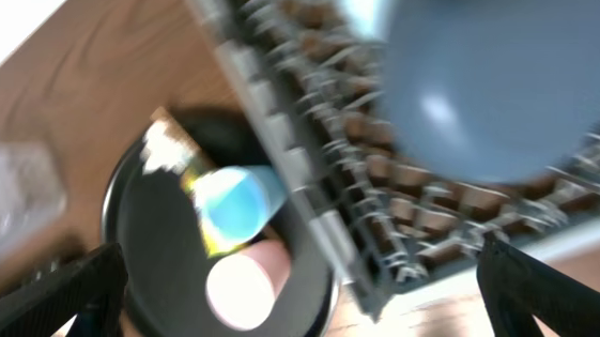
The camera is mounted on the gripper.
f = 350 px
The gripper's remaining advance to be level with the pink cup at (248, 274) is 20.0 cm.
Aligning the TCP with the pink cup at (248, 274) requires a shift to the left.
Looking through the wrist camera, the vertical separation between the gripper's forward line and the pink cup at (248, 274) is 20.4 cm down.
